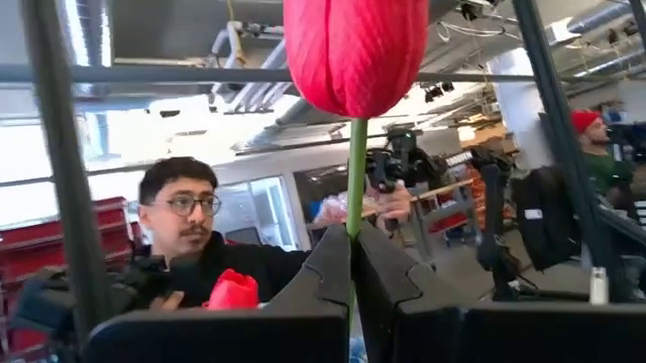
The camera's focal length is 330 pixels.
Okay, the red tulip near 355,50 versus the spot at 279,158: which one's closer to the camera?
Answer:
The red tulip near 355,50
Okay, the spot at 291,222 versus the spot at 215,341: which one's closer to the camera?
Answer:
The spot at 215,341
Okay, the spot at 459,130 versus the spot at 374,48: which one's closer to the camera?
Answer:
The spot at 374,48
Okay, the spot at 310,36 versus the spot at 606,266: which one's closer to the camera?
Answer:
The spot at 310,36
